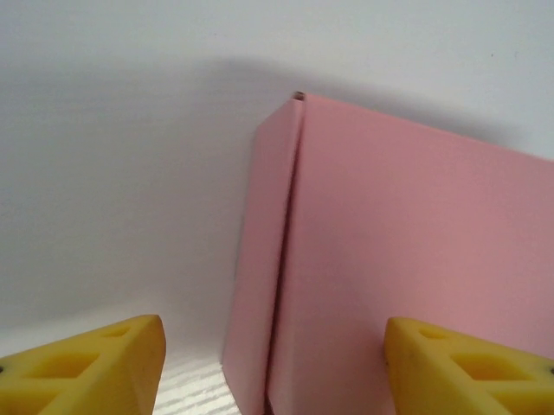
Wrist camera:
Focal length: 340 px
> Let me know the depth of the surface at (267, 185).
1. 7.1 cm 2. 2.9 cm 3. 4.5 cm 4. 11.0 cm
4.
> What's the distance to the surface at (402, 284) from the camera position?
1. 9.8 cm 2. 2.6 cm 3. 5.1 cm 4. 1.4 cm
1.
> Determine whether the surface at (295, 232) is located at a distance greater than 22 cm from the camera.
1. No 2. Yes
1.
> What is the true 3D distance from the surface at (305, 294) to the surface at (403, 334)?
2.5 cm
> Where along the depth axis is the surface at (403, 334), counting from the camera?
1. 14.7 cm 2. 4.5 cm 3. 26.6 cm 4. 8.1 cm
4.
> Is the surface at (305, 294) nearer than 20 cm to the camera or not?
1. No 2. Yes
2.
